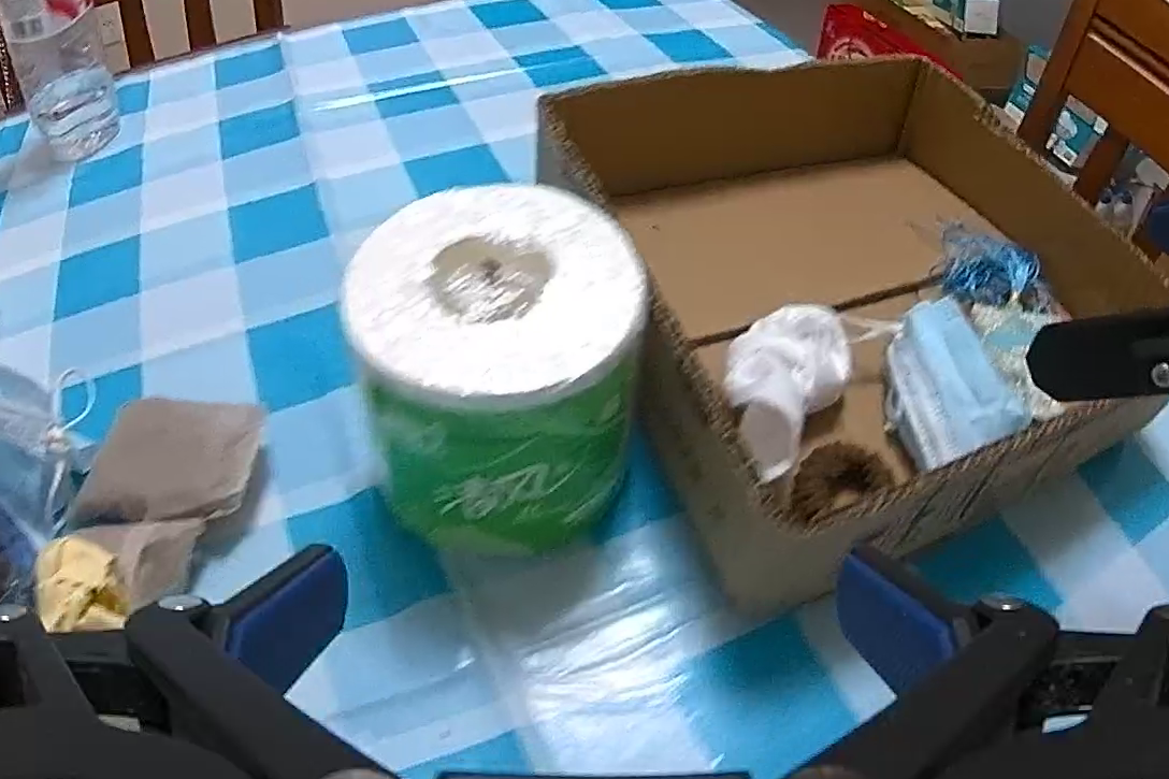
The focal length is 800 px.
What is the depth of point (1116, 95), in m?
0.62
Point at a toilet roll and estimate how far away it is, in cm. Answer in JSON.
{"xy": [495, 364], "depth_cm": 22.9}
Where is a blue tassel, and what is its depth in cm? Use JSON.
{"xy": [990, 273], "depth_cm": 37.8}
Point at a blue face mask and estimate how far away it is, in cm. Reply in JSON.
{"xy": [952, 386], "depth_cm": 30.6}
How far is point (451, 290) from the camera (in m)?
0.25
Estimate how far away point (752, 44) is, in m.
0.61
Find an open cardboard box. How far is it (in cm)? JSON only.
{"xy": [947, 117], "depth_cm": 43.5}
